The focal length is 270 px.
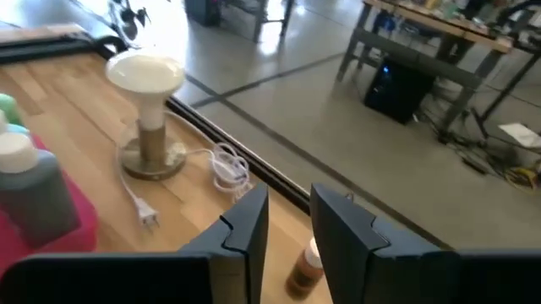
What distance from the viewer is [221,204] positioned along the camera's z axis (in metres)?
0.42

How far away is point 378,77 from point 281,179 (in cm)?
238.9

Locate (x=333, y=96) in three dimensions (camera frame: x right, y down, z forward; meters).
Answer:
(0.635, -0.525, 2.713)

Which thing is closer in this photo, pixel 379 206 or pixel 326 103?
pixel 379 206

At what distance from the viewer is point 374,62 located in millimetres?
2843

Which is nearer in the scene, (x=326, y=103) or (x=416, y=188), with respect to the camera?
(x=416, y=188)

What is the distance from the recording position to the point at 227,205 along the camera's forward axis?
1.378 ft

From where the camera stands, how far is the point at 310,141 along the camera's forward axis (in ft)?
6.81

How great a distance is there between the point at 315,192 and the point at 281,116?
85.41 inches

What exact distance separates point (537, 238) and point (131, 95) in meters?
2.49

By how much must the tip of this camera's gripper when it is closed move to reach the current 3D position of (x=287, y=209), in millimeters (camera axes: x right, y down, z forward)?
(19, 76, 328)

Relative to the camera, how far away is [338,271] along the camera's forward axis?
0.08 metres

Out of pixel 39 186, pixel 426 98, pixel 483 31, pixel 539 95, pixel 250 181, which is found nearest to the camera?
pixel 39 186

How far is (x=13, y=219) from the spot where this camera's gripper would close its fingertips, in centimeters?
28.8

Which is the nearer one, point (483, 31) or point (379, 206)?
point (379, 206)

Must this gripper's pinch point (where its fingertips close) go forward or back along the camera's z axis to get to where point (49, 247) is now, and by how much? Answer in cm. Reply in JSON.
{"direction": "forward", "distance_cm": 15.9}

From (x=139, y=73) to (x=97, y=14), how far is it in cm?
336.2

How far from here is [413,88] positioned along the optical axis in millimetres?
2362

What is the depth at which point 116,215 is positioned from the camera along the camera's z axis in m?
0.37

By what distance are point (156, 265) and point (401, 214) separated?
1.90 metres

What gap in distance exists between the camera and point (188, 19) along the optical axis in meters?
3.51

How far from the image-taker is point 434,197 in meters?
1.89

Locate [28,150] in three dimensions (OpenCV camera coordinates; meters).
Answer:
(-0.197, 0.001, 0.223)

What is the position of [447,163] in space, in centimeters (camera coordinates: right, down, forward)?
(146.9, 11.1, 224.6)

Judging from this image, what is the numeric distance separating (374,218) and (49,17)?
11.803 ft

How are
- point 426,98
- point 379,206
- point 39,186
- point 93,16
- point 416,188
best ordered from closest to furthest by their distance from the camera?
point 39,186, point 379,206, point 416,188, point 426,98, point 93,16

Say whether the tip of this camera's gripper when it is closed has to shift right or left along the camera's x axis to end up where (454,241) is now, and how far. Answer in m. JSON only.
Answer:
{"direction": "right", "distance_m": 1.087}
